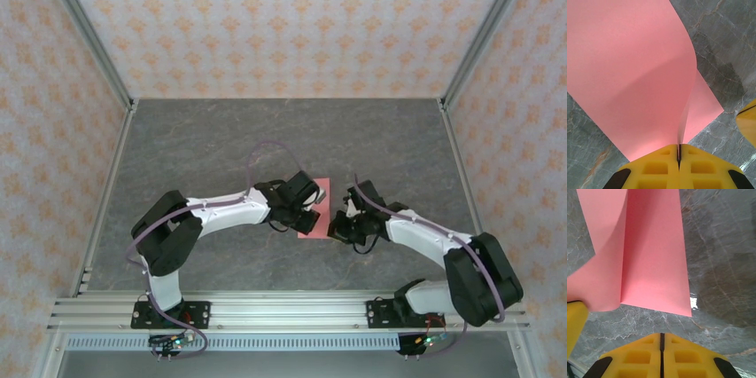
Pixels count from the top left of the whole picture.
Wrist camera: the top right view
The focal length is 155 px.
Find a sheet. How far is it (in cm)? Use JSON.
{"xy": [631, 67], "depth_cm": 12.5}
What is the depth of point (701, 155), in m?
0.075
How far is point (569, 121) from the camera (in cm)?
11.4
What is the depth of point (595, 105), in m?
0.119
